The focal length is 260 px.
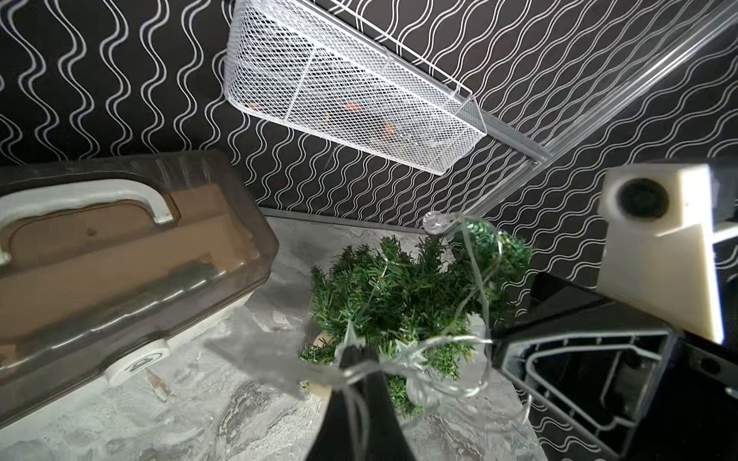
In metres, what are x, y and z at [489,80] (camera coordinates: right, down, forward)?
(0.263, -0.268, 0.537)

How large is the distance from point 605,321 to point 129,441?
496 millimetres

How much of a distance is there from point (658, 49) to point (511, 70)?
0.376 m

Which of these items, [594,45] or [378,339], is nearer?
[378,339]

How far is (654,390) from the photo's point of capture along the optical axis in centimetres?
12.3

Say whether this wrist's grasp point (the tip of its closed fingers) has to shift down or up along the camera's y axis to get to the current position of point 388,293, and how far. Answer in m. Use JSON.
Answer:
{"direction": "down", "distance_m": 0.034}

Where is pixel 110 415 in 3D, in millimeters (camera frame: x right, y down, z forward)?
(-314, 230, 319)

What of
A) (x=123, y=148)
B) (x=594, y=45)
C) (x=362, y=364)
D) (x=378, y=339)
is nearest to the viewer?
(x=362, y=364)

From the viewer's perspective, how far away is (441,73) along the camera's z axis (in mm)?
495

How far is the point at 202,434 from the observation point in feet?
1.158

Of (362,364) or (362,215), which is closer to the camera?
(362,364)

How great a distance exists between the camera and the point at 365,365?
82mm

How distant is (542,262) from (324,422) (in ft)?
2.886

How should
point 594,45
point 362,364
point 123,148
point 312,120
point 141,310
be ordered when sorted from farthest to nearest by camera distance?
point 594,45, point 123,148, point 312,120, point 141,310, point 362,364

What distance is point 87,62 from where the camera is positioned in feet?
1.126

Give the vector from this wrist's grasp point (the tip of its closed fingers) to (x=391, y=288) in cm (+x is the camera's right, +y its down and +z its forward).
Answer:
(3.3, 2.8, 21.3)

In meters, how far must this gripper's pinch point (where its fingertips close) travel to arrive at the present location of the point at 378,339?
0.204

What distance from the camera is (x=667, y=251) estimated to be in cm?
13.6

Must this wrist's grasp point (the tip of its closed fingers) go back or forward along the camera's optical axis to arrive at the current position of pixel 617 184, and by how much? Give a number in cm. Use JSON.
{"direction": "forward", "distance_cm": 4.8}

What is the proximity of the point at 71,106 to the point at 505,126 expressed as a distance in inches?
31.48

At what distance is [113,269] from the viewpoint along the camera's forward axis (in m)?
0.227

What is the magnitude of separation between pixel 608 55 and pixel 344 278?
28.71 inches

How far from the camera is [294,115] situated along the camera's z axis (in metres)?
0.314

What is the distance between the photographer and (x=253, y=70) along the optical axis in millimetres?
267

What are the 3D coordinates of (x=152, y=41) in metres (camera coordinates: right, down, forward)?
(-0.282, -0.220, 0.343)

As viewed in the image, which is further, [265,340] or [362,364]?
[265,340]

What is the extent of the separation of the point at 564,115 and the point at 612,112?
114 millimetres
